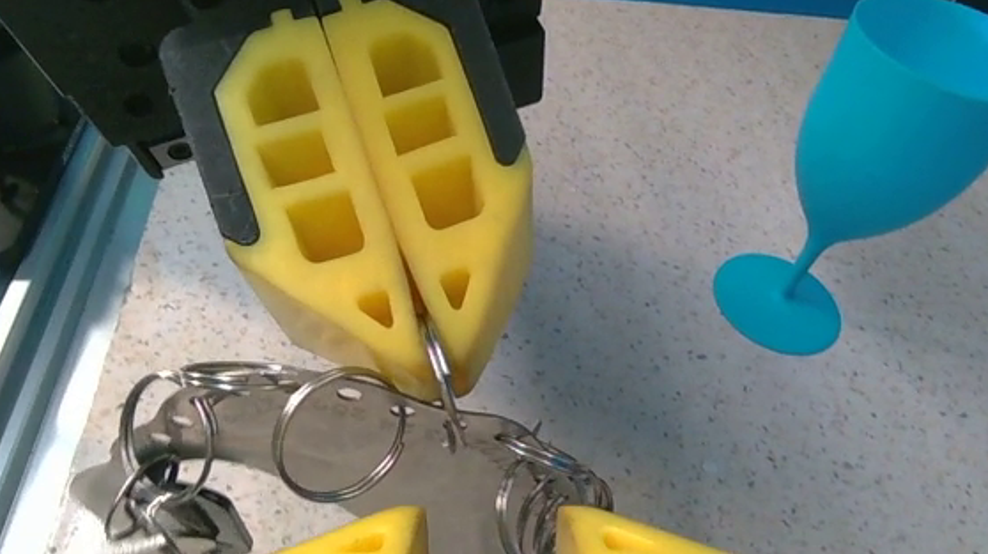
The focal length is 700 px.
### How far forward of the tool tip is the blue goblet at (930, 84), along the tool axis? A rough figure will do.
19 centimetres

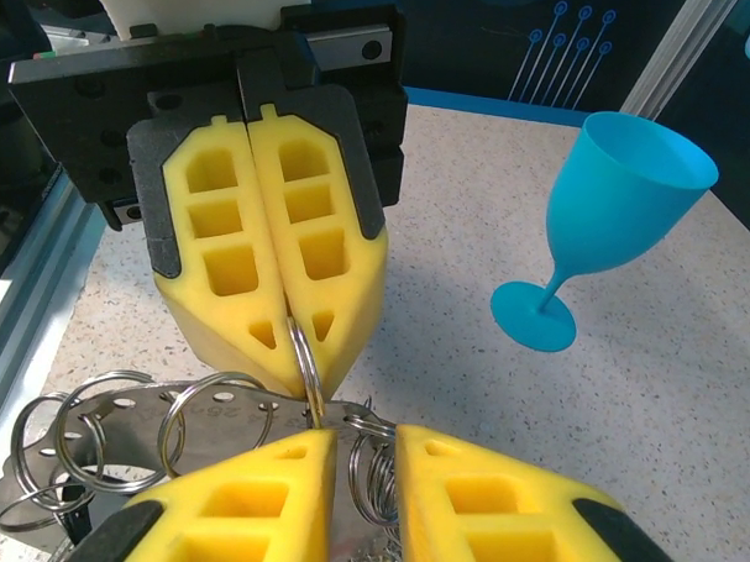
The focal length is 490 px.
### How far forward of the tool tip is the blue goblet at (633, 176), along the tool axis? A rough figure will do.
19 centimetres

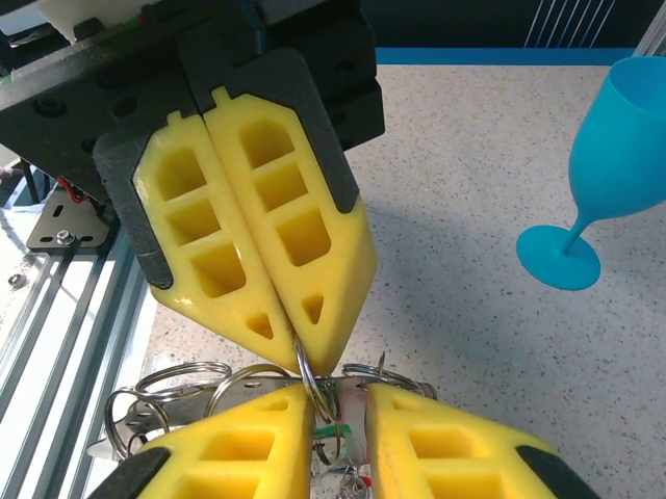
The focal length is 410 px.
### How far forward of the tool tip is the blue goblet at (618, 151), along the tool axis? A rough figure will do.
19 centimetres

